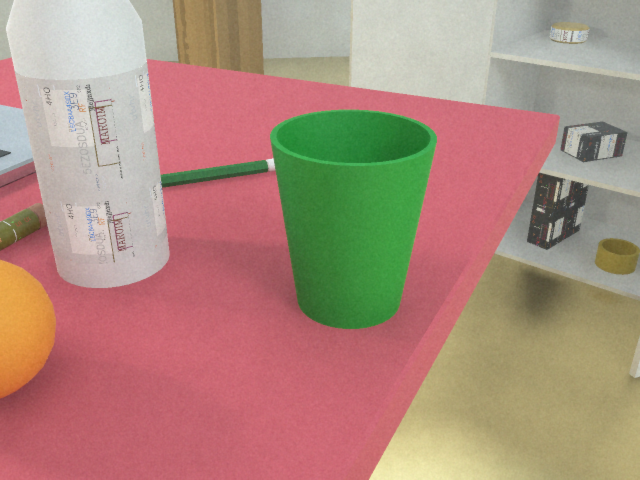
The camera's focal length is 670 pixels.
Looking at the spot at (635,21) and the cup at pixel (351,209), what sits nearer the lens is the cup at pixel (351,209).
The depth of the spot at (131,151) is 13.2 inches.
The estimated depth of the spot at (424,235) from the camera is 16.4 inches.
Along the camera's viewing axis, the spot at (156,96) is 26.7 inches out.
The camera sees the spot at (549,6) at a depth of 65.9 inches.
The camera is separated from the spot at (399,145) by 13.2 inches.
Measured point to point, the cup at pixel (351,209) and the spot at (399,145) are 2.5 inches apart.
